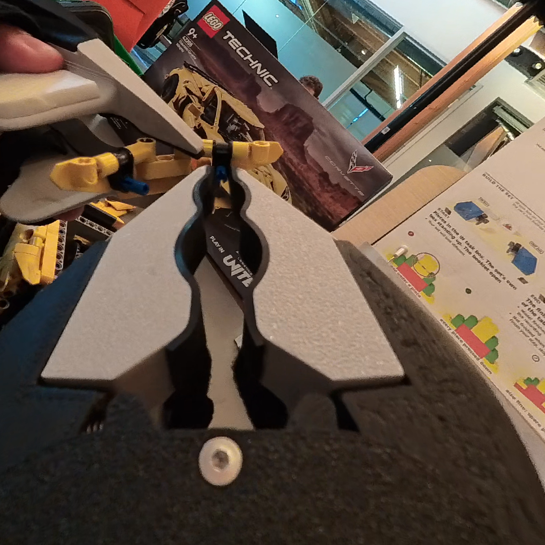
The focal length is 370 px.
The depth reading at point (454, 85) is 2.351m.
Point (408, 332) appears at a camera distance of 0.079m.
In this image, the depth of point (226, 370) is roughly 0.395m.
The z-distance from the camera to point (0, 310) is 0.205m.
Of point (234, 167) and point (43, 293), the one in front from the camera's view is point (43, 293).
